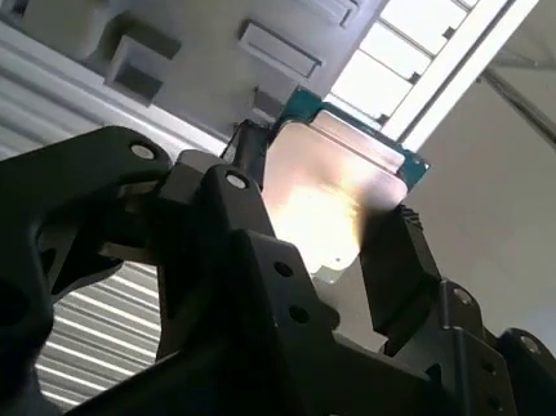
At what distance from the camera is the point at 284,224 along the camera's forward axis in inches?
5.91

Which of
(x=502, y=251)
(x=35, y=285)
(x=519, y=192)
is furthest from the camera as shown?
(x=502, y=251)

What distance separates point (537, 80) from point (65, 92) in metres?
1.164

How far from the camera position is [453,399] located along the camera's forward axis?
0.080 m

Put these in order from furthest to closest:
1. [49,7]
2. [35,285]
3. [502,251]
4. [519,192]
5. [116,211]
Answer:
[502,251], [519,192], [49,7], [116,211], [35,285]

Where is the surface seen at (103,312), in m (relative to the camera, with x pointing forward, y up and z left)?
(0.515, -0.103, 0.171)

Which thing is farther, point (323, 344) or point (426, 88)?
point (426, 88)

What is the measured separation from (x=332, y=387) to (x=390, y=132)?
354 millimetres

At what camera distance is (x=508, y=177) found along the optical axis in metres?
1.361

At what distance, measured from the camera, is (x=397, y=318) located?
0.419 ft

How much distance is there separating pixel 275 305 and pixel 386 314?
62mm

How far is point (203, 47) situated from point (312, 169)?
0.254 metres

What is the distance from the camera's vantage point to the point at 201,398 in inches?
2.74

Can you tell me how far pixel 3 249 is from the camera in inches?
2.80

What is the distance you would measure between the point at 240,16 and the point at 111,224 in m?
0.284

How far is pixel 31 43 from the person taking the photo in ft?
1.221

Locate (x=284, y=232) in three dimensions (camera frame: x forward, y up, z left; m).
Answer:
(0.152, -0.007, -0.002)

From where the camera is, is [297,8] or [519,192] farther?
[519,192]

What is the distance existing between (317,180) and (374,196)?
0.056 ft

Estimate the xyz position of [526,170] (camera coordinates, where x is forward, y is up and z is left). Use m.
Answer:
(1.350, 0.102, -0.681)

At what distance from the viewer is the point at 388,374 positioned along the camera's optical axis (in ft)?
0.265

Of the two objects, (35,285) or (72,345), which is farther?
(72,345)

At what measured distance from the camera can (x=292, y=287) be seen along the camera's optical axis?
0.082 m
